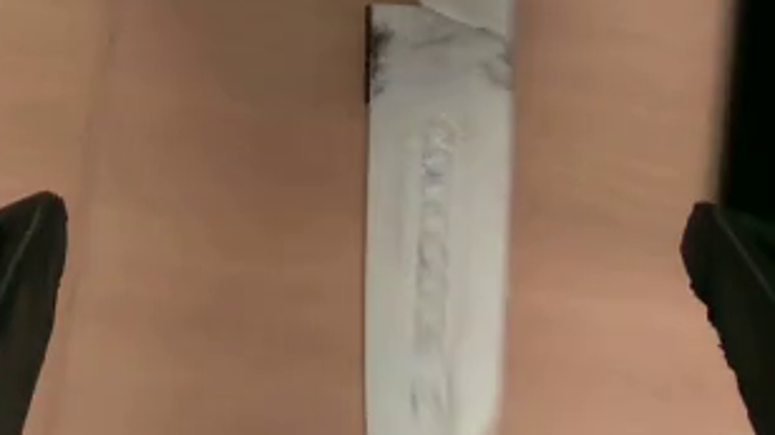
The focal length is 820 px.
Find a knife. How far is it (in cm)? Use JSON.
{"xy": [431, 270], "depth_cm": 26.0}
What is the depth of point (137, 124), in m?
0.275
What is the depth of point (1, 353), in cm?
10.1
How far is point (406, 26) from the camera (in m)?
0.274
